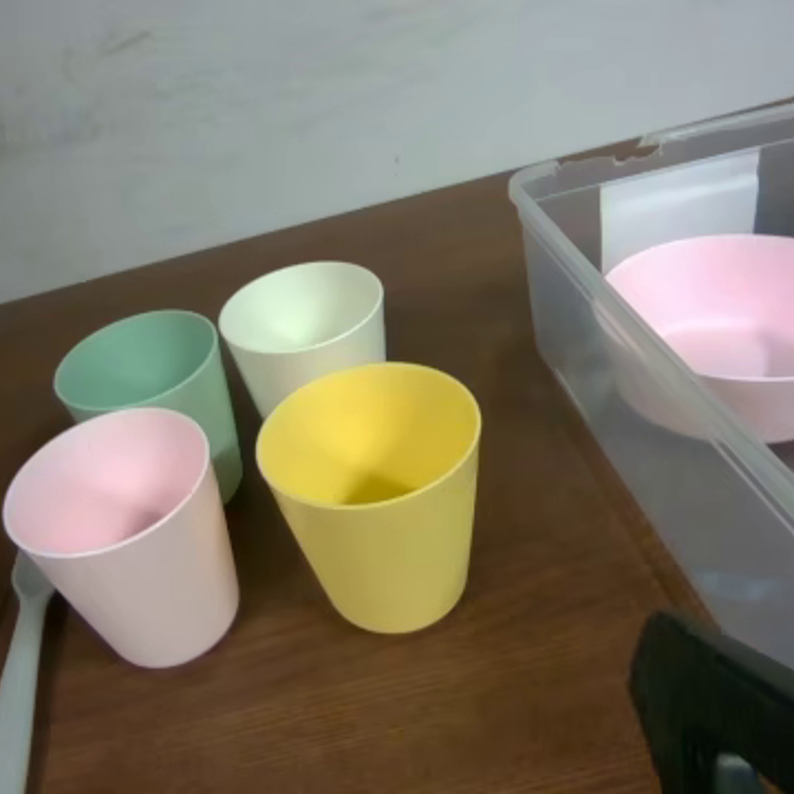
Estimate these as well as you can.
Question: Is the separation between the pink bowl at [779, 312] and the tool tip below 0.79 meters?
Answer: Yes

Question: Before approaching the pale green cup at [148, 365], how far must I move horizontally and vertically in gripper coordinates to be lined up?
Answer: Left by 0.078 meters, down by 0.074 meters

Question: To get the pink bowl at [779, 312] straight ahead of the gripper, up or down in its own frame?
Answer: Down

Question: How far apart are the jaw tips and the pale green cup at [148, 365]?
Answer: 0.287 meters

